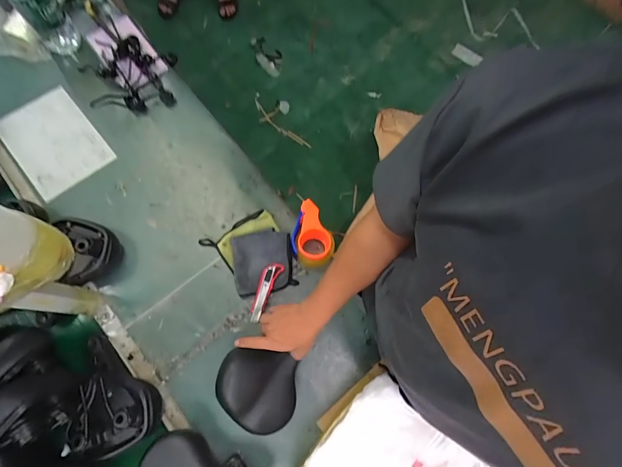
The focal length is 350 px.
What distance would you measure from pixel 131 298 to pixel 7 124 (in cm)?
61.1

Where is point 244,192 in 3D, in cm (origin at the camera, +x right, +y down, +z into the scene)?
(-18.1, -11.2, 93.9)

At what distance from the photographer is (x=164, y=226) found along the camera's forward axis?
897 millimetres

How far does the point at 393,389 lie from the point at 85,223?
30.88 inches

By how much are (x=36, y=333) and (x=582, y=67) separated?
93.4cm

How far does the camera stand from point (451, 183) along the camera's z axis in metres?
0.272

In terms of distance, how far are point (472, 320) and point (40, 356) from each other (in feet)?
2.717

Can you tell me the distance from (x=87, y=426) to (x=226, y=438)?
279 mm

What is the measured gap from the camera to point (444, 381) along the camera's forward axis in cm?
34.4

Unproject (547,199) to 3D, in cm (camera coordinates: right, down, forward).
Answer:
(14.7, -2.1, 21.5)

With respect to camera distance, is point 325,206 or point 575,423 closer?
point 575,423

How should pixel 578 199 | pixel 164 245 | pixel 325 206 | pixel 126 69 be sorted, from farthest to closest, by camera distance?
pixel 325 206
pixel 126 69
pixel 164 245
pixel 578 199

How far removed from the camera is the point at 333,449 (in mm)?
681

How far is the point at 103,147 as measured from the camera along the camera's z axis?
946 mm

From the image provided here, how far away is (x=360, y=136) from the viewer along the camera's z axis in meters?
1.848

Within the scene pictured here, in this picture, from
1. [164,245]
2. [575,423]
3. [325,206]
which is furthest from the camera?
[325,206]

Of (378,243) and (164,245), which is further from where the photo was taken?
(164,245)

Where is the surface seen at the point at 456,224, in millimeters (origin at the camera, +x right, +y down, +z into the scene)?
(117, -7, 279)

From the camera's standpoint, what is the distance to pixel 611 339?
0.627ft

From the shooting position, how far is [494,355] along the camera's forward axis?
266mm

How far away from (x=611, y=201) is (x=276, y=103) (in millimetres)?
1804

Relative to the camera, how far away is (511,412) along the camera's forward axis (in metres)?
0.270
